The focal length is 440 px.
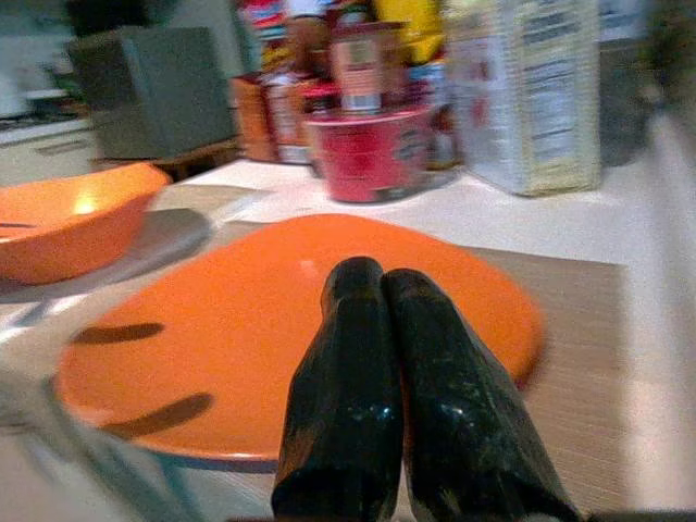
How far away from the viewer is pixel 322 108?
510 millimetres

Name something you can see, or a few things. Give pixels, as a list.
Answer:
- plate (238, 327)

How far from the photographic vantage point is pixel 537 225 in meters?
0.34

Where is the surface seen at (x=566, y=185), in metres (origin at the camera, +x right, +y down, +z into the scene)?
(0.195, -0.063, 0.391)

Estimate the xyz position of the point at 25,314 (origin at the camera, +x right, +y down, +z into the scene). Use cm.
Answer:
(-22.2, 4.1, 30.0)

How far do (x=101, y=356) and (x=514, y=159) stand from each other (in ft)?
1.13

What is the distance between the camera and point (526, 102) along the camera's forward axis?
36.5 cm

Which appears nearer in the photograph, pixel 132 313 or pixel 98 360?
pixel 98 360

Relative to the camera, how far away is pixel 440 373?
6.2 cm

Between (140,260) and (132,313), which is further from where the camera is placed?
(140,260)

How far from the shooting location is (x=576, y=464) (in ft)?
0.48

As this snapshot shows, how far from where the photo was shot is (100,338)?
0.768 ft

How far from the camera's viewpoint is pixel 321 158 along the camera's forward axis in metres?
0.44

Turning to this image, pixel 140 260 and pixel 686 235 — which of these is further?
pixel 140 260

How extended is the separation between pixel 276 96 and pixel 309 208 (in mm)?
227

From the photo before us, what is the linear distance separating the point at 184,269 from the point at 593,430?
262 mm

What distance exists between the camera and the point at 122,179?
1.417 feet

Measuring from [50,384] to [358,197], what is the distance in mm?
290
